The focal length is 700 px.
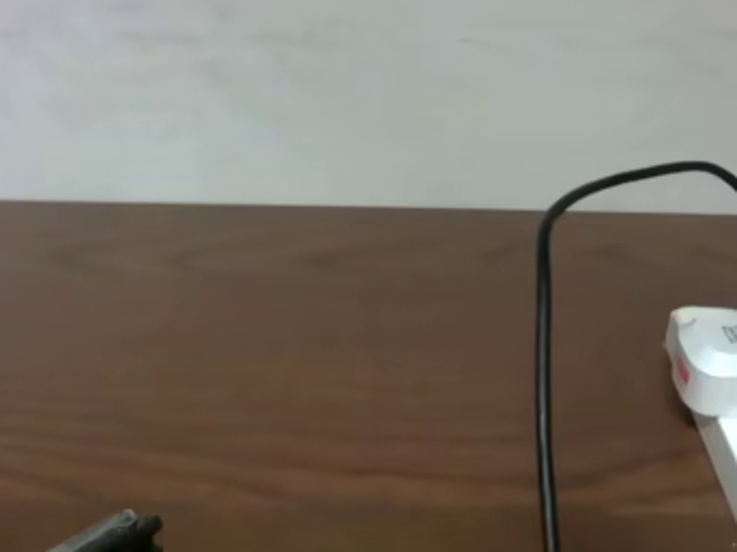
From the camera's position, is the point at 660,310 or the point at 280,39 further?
the point at 280,39

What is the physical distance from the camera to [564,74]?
549 millimetres

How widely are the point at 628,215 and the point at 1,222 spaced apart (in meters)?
0.527

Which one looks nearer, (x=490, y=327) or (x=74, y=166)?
(x=490, y=327)

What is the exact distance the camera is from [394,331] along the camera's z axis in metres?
0.446

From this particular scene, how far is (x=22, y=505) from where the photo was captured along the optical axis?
34.2 cm

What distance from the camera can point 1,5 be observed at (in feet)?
1.951

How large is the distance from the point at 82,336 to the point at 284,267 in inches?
5.51

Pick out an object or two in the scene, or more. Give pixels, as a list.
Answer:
- charger (544, 449)

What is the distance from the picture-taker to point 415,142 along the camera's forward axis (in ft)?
1.947

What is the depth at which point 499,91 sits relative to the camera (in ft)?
1.848

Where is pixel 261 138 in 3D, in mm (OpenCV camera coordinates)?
(-86, -114, 611)

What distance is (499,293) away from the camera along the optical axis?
1.568ft

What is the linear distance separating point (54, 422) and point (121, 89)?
0.315 m

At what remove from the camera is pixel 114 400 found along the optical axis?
407mm

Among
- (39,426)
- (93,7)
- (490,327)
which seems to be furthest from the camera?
(93,7)

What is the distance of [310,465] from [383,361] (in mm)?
92

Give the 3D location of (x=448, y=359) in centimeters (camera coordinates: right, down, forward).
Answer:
(4.8, 5.0, 41.3)
